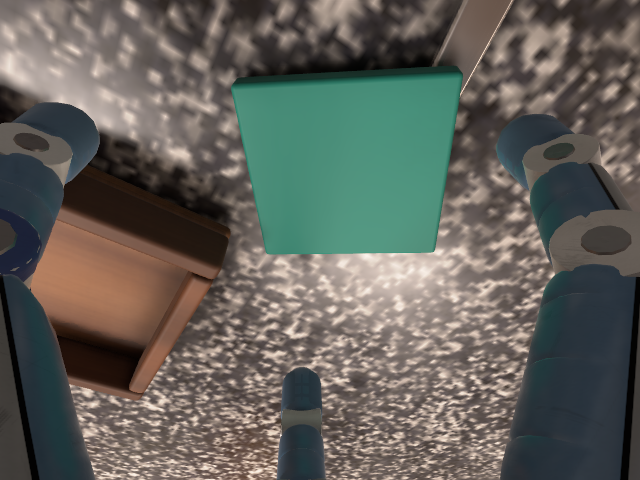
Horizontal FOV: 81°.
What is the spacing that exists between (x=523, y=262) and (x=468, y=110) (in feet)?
0.31

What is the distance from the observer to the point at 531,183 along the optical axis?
9.6cm

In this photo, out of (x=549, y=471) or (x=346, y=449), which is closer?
(x=549, y=471)

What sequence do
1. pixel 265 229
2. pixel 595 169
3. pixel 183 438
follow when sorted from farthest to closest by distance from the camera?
pixel 183 438, pixel 265 229, pixel 595 169

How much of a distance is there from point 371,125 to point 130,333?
18.3 cm

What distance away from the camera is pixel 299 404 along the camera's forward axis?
16.0 centimetres

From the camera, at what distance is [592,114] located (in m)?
0.15

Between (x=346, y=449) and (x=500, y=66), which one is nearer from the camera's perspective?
(x=500, y=66)

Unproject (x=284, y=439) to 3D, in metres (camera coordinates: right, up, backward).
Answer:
(-0.014, -0.078, -0.146)

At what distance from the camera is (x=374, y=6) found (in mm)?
125

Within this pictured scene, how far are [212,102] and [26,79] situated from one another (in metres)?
0.07

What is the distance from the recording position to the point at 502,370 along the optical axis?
0.868 ft

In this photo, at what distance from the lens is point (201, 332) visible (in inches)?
9.19

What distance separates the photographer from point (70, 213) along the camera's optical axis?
0.14 meters

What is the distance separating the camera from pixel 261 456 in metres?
0.35

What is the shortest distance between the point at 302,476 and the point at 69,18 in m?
0.17

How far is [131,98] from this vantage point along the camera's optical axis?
0.14 metres

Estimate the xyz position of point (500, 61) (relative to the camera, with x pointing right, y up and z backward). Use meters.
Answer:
(0.066, 0.065, -0.137)

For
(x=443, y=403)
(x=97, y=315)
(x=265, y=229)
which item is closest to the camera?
(x=265, y=229)

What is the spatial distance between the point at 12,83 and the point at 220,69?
7.8 cm

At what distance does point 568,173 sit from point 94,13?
15.0 centimetres

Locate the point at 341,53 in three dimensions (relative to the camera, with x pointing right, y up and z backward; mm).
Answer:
(8, 67, -134)

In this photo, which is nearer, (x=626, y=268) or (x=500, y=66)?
(x=626, y=268)
